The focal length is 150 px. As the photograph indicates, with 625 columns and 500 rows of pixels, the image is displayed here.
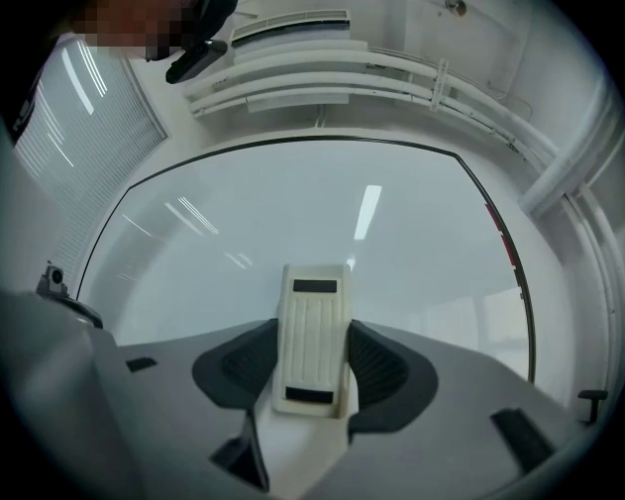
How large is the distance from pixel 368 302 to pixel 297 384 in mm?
90

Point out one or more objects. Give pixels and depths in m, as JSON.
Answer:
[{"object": "eraser", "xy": [311, 338], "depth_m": 0.094}, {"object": "whiteboard", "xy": [321, 214], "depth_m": 0.182}]

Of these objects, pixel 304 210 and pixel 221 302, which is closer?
pixel 221 302

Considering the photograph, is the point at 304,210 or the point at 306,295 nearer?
the point at 306,295

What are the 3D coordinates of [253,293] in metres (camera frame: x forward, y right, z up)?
(0.141, -0.059, -0.044)

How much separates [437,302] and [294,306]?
141 mm

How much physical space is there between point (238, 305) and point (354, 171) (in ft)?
0.803

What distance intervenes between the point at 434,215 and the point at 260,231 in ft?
0.770

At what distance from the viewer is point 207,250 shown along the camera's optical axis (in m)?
0.171

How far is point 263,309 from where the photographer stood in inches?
5.23

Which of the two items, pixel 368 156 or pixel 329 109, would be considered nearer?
pixel 368 156

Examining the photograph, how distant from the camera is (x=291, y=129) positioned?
1.040 metres

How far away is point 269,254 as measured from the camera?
6.31 inches

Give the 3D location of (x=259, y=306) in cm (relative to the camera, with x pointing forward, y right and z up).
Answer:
(13.5, -5.1, -5.4)

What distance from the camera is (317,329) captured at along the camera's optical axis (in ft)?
0.315

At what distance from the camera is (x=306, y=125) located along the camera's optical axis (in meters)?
1.062

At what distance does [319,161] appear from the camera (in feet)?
0.788

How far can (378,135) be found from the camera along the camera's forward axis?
2.948 ft
